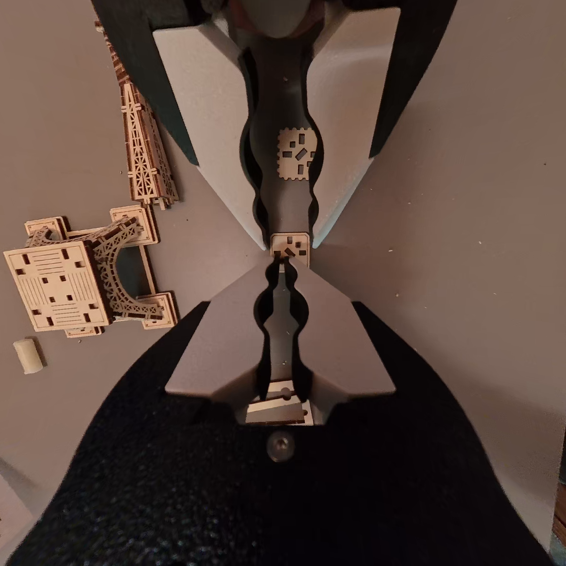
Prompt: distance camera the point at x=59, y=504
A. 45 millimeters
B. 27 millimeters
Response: A.

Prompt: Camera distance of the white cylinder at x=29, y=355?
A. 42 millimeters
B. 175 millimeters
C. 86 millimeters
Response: B.

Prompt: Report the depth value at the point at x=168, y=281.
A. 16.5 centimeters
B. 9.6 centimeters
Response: A.

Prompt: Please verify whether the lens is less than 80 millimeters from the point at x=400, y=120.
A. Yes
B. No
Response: B.

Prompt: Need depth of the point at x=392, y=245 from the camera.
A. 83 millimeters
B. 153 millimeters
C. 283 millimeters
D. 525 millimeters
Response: B.

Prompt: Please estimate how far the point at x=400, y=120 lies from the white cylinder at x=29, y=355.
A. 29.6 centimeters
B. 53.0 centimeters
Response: A.

